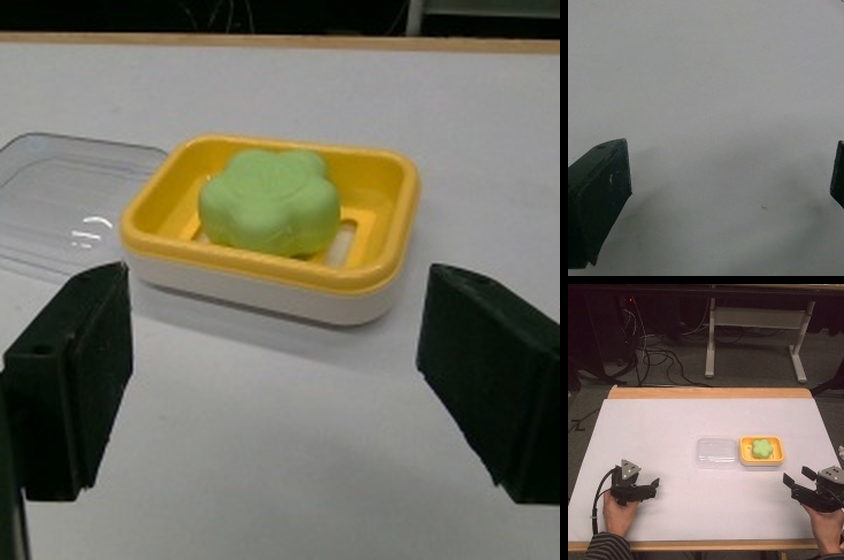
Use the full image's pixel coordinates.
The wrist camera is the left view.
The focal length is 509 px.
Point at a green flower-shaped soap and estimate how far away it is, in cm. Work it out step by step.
Location: (269, 197)
Opposite edges: (199, 203), (339, 203)
Size in the image = 339 − 199 = 140 px
Physical size ≈ 6.3 cm
Distance = focal length × physical size ÷ size in the image = 509 × 6.3 ÷ 140 = 22.9 cm
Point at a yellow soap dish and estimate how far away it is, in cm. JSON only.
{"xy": [272, 274], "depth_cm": 20.8}
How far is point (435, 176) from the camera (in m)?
0.289
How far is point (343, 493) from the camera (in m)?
0.176
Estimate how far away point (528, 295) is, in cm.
22.4
